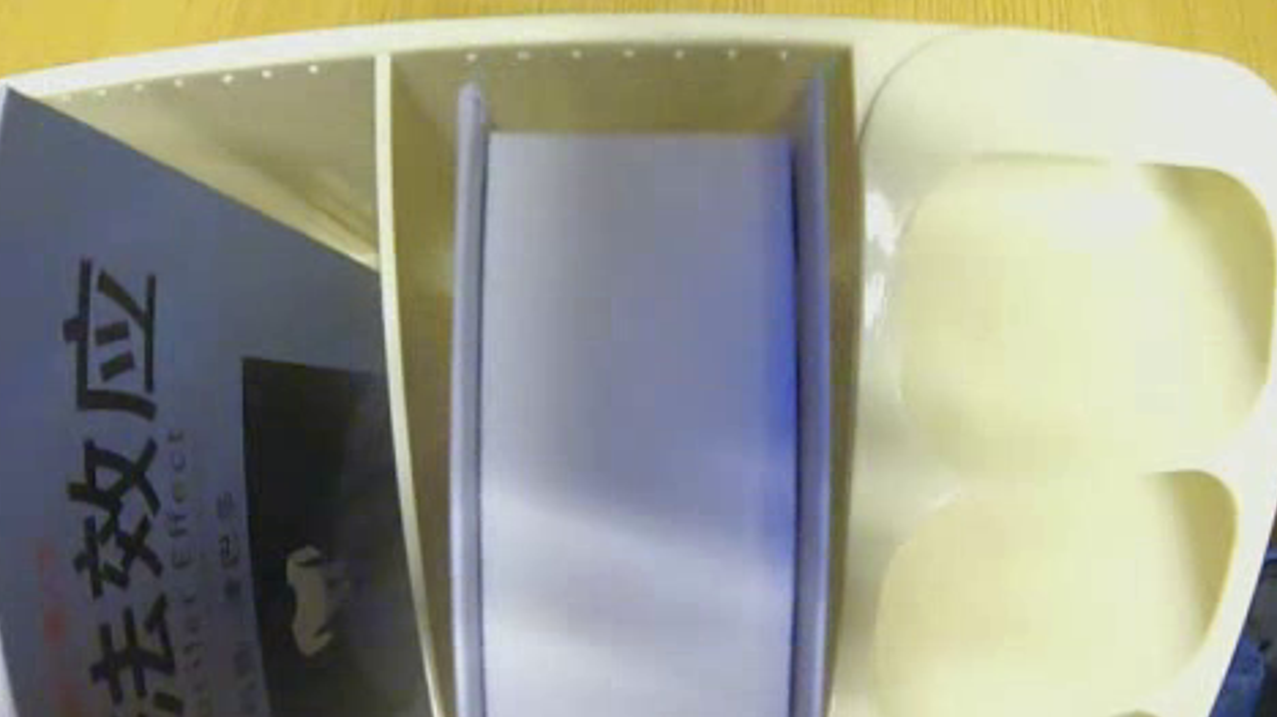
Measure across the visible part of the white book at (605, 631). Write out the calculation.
True size ≈ 4.1 cm
Edge pixels: (454, 631), (822, 631)
Size in pixels = 822 - 454 = 368 px
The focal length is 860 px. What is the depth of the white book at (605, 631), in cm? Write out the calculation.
Distance from the camera = focal length * true size / size in pixels = 860 * 4.1 / 368 = 9.6 cm
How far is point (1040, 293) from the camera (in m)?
0.127
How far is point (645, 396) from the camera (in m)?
0.093
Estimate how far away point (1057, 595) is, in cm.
14.0
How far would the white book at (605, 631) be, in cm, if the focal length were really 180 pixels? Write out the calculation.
Distance from the camera = focal length * true size / size in pixels = 180 * 4.1 / 368 = 2.0 cm
